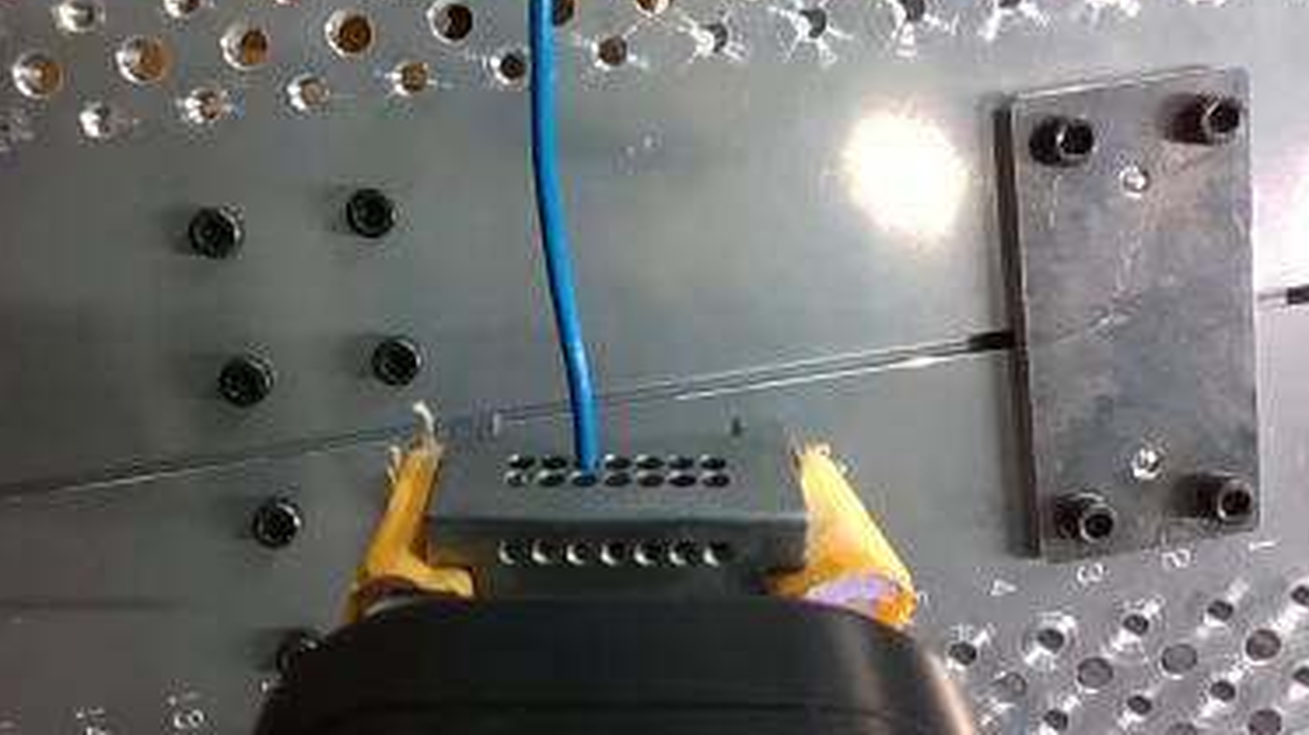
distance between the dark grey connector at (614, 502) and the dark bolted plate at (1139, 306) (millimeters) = 156
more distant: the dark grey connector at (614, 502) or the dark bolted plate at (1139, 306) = dark bolted plate
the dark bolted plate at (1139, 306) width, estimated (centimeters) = 5.1
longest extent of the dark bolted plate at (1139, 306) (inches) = 3.9
